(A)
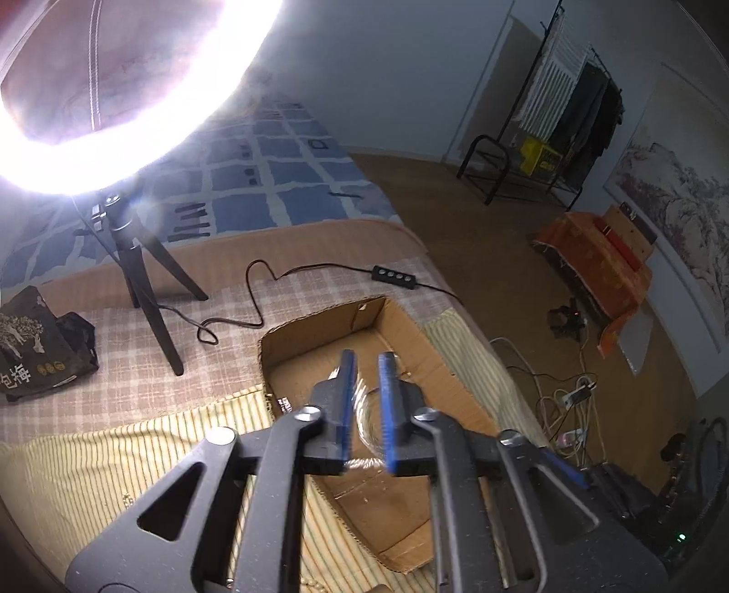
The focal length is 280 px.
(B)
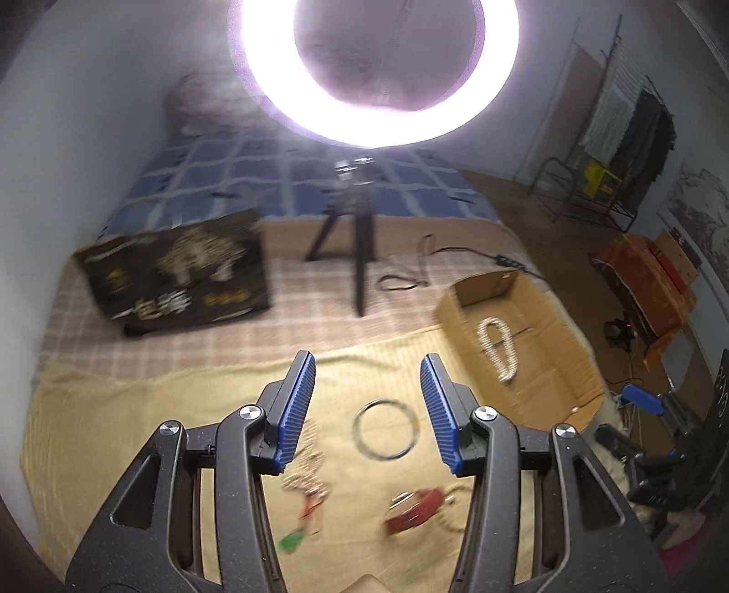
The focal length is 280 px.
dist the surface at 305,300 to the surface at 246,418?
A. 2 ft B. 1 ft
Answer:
B
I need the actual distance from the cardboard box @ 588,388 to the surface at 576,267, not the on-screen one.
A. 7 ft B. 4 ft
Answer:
B
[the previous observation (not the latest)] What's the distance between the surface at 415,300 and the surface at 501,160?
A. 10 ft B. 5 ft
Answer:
B
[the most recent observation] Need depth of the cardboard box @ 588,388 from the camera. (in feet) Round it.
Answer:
1 ft
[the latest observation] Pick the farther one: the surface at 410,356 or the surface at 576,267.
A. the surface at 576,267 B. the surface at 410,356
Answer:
A
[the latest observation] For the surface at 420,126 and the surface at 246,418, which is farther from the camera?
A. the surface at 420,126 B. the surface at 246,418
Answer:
A
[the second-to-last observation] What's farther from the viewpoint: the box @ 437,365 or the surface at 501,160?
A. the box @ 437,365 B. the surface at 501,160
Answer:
B
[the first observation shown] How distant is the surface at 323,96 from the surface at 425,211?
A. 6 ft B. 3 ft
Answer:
B
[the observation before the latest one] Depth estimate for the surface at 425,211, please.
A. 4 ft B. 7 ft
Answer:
A
